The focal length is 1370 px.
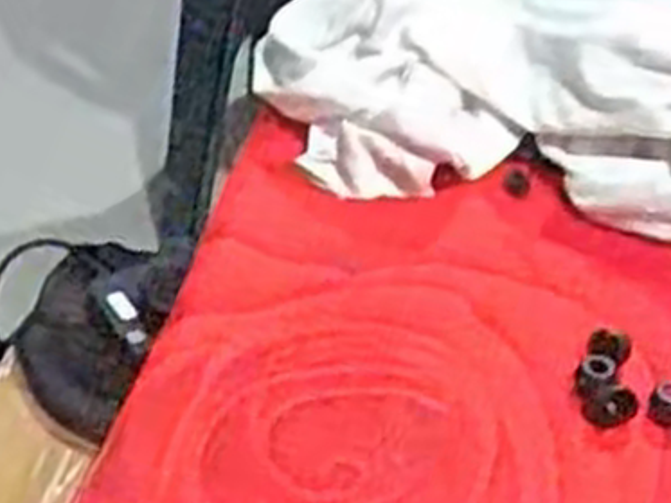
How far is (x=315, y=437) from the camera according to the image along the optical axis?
1.470 ft

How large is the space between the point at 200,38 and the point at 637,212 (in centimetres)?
73.5

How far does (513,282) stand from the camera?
1.680 ft

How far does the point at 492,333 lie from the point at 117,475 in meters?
0.144

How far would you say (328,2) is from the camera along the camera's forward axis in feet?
1.893

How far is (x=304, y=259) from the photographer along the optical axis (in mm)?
525

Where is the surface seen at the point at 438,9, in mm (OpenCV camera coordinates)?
(43, -101, 572)

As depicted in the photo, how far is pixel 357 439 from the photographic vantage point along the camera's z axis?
448 mm

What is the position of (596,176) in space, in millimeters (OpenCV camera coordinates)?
(104, -30, 541)

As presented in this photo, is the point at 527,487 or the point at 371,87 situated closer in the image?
the point at 527,487

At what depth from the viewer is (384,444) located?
44.6 cm

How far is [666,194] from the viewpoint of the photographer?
52.0 cm

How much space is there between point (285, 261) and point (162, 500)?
0.129 m

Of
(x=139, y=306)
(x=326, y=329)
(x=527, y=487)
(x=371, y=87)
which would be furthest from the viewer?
(x=139, y=306)

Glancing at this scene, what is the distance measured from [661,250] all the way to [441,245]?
8.6 cm

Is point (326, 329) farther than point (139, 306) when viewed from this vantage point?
No

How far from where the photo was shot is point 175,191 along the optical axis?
1.248 m

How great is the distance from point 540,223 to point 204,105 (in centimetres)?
73.1

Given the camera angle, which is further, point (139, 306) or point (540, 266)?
point (139, 306)

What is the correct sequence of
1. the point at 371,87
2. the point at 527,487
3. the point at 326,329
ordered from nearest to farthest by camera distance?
1. the point at 527,487
2. the point at 326,329
3. the point at 371,87

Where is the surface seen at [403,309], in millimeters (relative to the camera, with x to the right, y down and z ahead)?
(25, 21, 501)

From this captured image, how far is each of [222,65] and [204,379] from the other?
0.777 m

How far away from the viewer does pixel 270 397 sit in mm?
462
